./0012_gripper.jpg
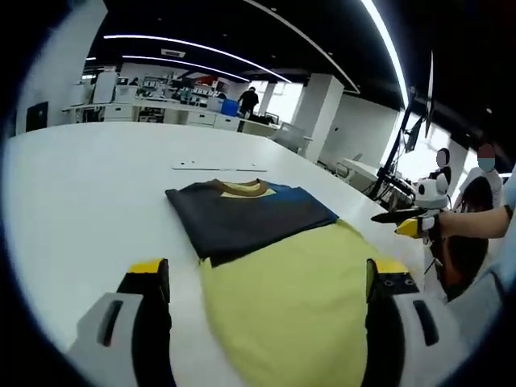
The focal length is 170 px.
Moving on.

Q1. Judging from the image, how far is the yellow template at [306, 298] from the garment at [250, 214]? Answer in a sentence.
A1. Between the yellow template at [306, 298] and the garment at [250, 214], the distance is 167 mm.

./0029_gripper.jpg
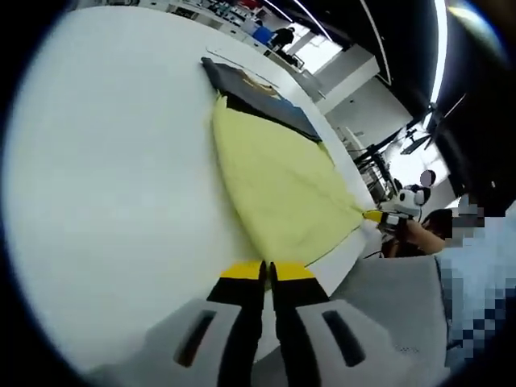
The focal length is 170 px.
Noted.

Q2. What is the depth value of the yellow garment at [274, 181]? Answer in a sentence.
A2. From the viewpoint of this photo, the yellow garment at [274, 181] is 204 mm away.

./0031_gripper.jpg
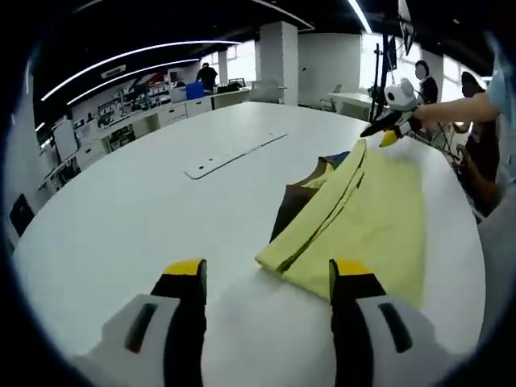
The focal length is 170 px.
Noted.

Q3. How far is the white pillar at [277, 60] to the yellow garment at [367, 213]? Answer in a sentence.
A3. The Euclidean distance from the white pillar at [277, 60] to the yellow garment at [367, 213] measures 4320 mm.

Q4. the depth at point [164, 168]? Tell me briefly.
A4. The camera is separated from point [164, 168] by 336 mm.

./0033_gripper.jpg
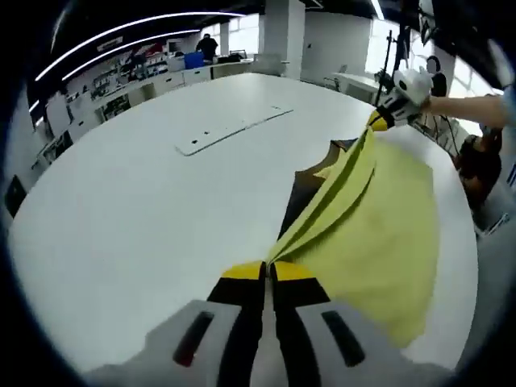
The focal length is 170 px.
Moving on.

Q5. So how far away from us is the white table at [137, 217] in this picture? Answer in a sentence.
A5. Looking through the camera, the white table at [137, 217] is about 155 mm away.

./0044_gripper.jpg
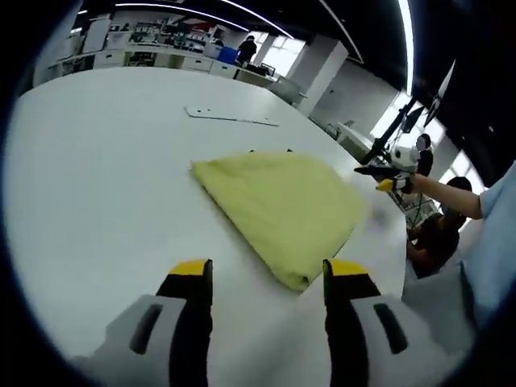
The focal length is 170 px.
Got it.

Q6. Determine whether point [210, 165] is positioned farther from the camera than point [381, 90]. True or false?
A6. false

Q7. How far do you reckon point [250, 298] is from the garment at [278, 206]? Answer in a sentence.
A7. The straight-line distance between point [250, 298] and the garment at [278, 206] is 132 mm.

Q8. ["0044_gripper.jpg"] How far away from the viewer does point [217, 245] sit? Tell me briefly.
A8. Along the camera's viewing axis, point [217, 245] is 157 mm out.

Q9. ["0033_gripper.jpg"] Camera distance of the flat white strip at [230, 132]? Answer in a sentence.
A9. The distance from the camera to the flat white strip at [230, 132] is 290 mm.

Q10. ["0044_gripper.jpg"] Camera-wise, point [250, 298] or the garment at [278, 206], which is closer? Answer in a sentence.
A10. Between point [250, 298] and the garment at [278, 206], the one closer to the camera is point [250, 298].

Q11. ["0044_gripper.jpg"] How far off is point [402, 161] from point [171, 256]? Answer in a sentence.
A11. The actual distance between point [171, 256] and point [402, 161] is close to 514 mm.

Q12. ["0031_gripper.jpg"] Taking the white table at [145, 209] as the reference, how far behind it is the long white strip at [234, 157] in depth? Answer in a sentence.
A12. Relative to the white table at [145, 209], the long white strip at [234, 157] is further back by 121 mm.

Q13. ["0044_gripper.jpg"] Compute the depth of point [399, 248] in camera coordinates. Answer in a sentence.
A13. From where the picture was taken, point [399, 248] is about 350 mm away.

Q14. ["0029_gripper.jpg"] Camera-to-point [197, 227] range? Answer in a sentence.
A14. The estimated depth of point [197, 227] from the camera is 121 mm.

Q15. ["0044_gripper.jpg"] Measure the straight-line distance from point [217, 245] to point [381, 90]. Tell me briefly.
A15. The Euclidean distance from point [217, 245] to point [381, 90] measures 5222 mm.

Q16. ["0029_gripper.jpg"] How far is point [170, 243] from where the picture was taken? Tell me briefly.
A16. The distance between the lens and point [170, 243] is 101 mm.

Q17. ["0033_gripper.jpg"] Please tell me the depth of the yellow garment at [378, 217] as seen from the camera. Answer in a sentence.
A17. Looking through the camera, the yellow garment at [378, 217] is about 164 mm away.

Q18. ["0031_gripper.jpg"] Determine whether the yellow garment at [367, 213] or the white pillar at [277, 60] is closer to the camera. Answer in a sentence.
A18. Of the yellow garment at [367, 213] and the white pillar at [277, 60], the lower depth value goes to the yellow garment.

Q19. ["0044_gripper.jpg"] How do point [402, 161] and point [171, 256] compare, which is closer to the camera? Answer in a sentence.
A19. Comparing point [402, 161] with point [171, 256], the nearer to the camera is point [171, 256].

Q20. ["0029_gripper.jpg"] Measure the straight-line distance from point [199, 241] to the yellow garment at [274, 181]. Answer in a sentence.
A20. Between point [199, 241] and the yellow garment at [274, 181], the distance is 117 mm.

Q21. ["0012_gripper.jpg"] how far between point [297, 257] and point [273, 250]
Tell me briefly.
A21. The 3D distance between point [297, 257] and point [273, 250] comes to 38 mm.

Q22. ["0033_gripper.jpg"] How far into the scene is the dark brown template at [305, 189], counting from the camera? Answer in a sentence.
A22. The range from the camera to the dark brown template at [305, 189] is 193 mm.

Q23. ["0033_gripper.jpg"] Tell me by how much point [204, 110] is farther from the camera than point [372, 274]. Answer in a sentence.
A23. Point [204, 110] sits deeper in the scene than point [372, 274], by 262 mm.

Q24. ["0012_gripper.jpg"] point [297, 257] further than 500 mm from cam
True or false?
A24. false

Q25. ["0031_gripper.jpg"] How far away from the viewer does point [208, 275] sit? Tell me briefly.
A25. In camera coordinates, point [208, 275] has a depth of 149 mm.

